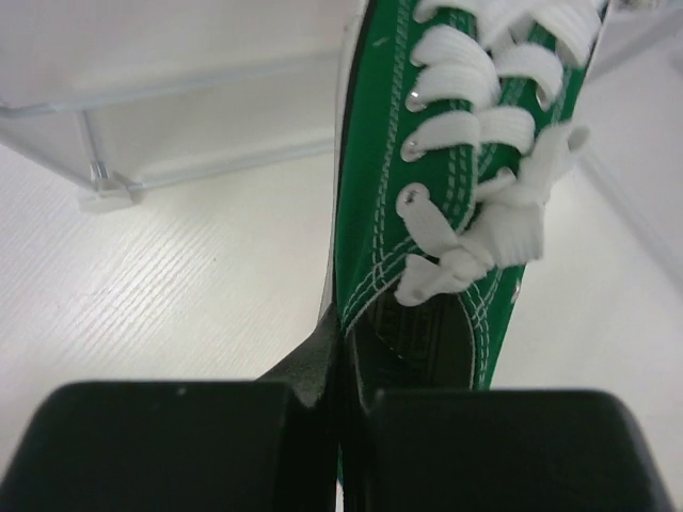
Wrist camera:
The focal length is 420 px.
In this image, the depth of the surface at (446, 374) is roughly 118 mm.
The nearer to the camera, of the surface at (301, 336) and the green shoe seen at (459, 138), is the green shoe seen at (459, 138).
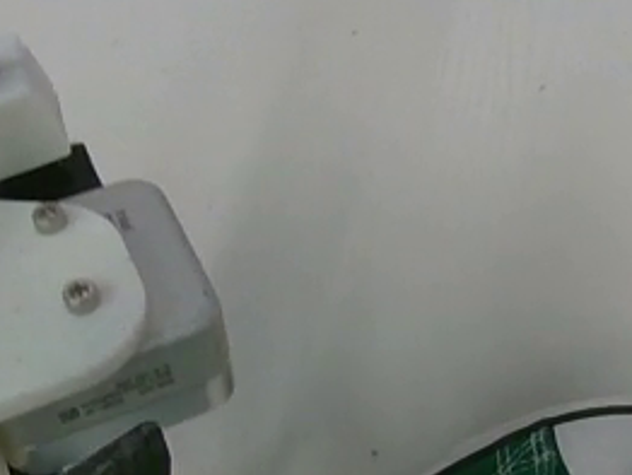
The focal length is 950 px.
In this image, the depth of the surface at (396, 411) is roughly 346 mm.
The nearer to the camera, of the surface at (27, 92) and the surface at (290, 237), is the surface at (27, 92).
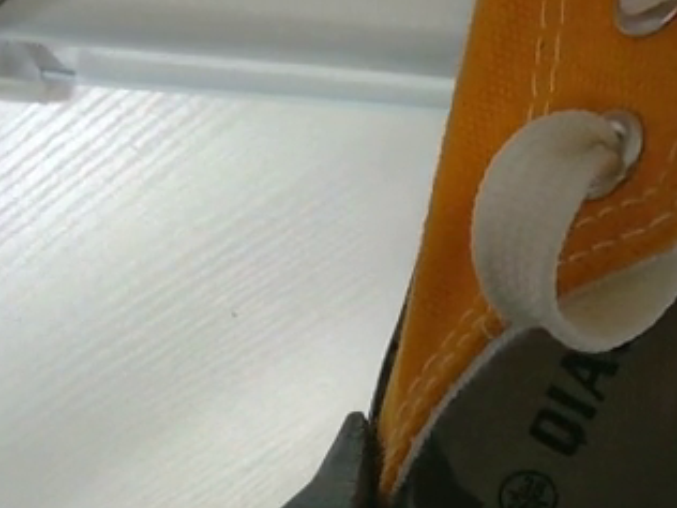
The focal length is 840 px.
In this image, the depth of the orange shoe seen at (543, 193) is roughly 88 mm.
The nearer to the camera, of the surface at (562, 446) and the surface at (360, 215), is the surface at (562, 446).
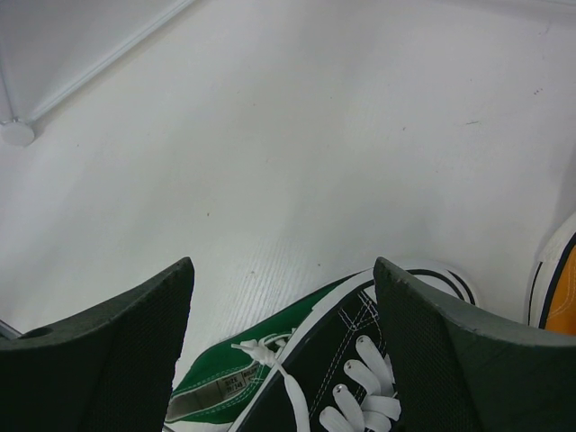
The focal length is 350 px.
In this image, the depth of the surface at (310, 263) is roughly 340 mm.
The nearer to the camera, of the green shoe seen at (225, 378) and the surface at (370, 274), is the surface at (370, 274).
